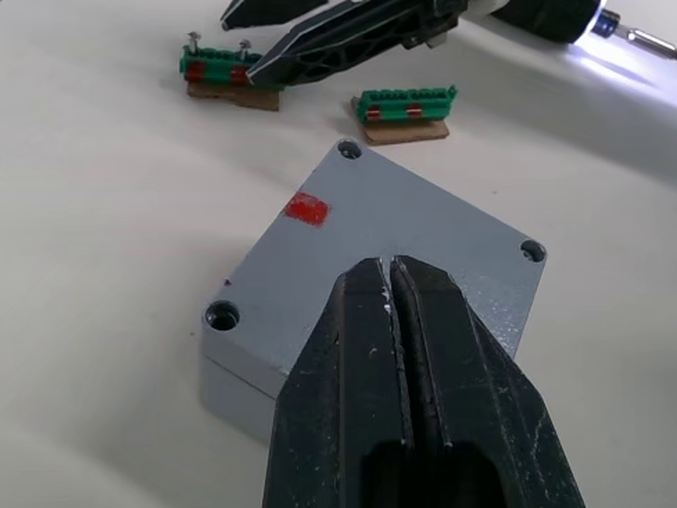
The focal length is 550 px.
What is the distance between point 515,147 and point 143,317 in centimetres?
18.2

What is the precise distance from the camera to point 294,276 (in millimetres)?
134

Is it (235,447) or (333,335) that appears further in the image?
(235,447)

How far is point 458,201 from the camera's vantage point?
6.28 inches

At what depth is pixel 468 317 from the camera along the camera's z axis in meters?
0.072

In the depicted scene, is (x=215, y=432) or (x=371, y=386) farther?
(x=215, y=432)

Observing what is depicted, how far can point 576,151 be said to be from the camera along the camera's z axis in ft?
0.877

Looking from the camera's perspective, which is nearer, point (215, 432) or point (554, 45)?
point (215, 432)

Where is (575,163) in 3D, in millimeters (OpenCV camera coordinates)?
(115, -44, 262)

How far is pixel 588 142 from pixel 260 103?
0.555 ft

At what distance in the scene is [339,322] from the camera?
7.2 cm

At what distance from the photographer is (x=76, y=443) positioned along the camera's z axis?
0.142 metres

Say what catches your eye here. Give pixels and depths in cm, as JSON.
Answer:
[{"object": "electric screwdriver", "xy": [568, 7], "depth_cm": 29.4}, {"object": "gray lid", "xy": [432, 225], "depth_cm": 15.3}]

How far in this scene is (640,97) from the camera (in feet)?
1.033

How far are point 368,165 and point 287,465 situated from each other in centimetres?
11.7

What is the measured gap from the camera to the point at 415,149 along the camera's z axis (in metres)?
0.234

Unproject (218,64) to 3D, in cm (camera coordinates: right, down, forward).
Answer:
(-4.8, -7.6, 21.6)

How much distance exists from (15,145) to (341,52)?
12.5 cm
